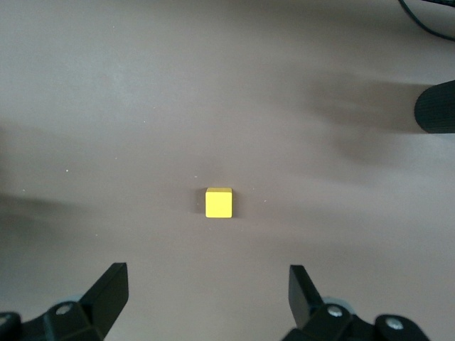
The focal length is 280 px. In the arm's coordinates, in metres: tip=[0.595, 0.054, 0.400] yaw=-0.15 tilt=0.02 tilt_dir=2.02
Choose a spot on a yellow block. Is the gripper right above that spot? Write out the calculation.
Yellow block: at (218, 197)
Going straight down, the gripper lands at: (224, 181)
Error right in the picture ~ -0.011 m
Error up in the picture ~ -0.023 m
Picture right, in the arm's axes = (cos(yaw), sin(yaw)) = (cos(-0.15), sin(-0.15)) = (0.989, -0.149)
Picture up, in the arm's axes = (-sin(yaw), cos(yaw)) = (0.149, 0.989)
Move = error right * picture right + error up * picture up = -0.011 * (0.989, -0.149) + (-0.023) * (0.149, 0.989) = (-0.014, -0.021) m
New position = tip + move = (0.595, 0.054) + (-0.014, -0.021) = (0.581, 0.033) m
Length of the move = sqrt((-0.014)**2 + (-0.021)**2) = 0.025 m
Lined up (within 0.02 m)? 0.025 >= 0.02, so no
